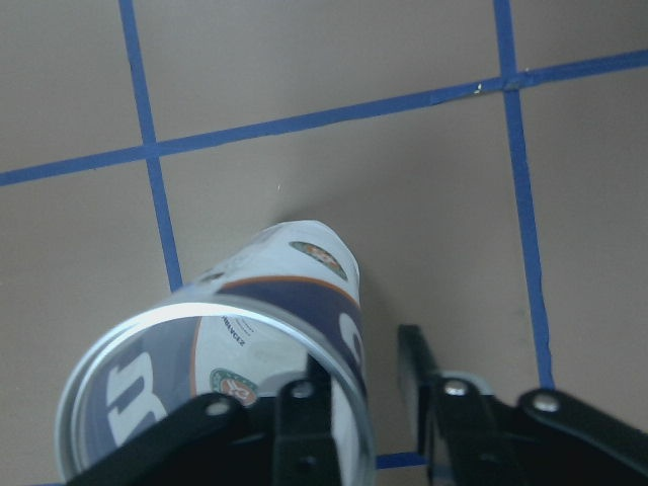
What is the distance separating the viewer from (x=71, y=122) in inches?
13.05

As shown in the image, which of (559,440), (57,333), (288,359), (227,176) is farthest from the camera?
(57,333)

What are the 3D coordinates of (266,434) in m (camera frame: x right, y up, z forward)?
(-0.016, -0.046, 0.113)

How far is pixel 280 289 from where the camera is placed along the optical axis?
6.13 inches

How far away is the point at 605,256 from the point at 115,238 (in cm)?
32.7

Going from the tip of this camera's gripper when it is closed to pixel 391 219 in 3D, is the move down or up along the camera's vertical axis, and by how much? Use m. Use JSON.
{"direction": "up", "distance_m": 0.053}

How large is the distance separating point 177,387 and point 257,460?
97 mm

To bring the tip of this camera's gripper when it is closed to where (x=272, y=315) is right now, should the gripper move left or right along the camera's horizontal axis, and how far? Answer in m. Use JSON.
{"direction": "left", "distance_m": 0.029}

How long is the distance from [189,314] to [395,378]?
0.685 feet

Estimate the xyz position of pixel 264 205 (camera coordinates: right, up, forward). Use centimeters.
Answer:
(-4.6, 2.4, 32.0)

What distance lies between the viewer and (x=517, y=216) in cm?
30.2

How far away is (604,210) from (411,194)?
0.393ft

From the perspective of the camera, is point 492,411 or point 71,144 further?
point 71,144

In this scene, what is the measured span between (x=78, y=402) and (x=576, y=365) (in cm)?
28.5

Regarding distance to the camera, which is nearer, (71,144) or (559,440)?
(559,440)

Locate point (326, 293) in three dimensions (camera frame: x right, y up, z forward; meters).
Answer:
(-0.002, -0.019, 0.171)

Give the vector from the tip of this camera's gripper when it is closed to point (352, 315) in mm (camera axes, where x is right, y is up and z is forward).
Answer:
(-4, 10, 22)

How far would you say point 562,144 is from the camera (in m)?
0.295

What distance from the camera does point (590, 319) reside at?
11.86 inches

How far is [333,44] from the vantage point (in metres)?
0.306

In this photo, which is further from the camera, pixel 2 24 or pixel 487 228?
pixel 2 24

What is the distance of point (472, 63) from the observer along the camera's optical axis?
11.70 inches

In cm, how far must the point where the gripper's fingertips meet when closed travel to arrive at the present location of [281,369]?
8.7

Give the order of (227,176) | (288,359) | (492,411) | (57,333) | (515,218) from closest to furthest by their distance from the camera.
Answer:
(492,411), (288,359), (515,218), (227,176), (57,333)

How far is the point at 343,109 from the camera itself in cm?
30.8

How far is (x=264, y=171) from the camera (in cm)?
31.9

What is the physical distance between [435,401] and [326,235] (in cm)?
17.1
